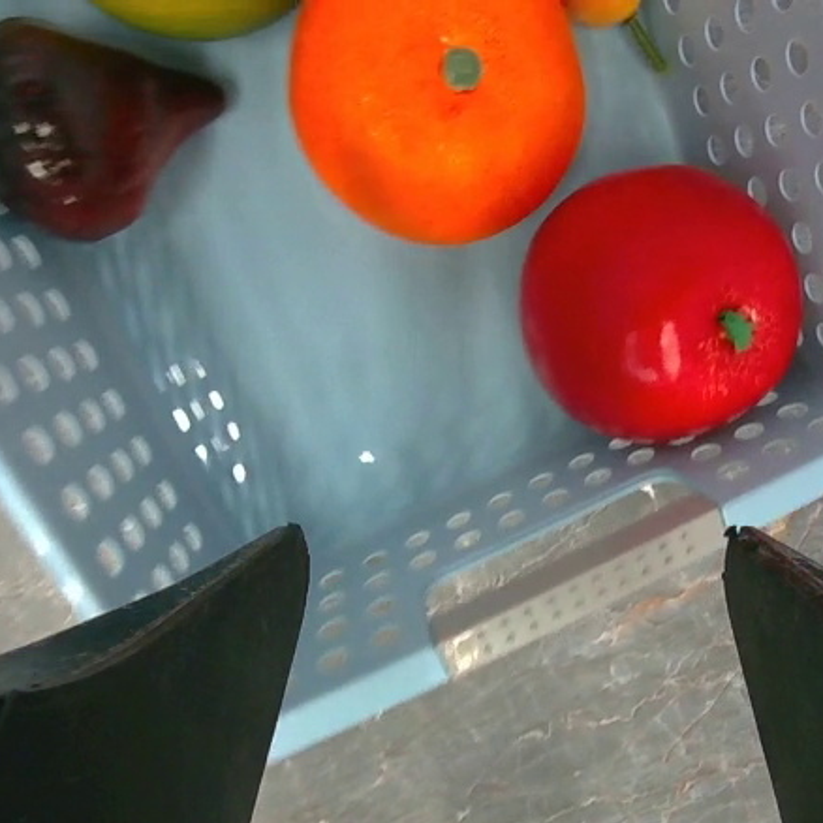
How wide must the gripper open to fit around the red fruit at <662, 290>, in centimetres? 7.5 cm
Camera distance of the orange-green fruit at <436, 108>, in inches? 6.7 in
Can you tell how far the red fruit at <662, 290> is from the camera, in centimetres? 18.4 cm
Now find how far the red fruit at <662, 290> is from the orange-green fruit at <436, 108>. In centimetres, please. 6.9 cm
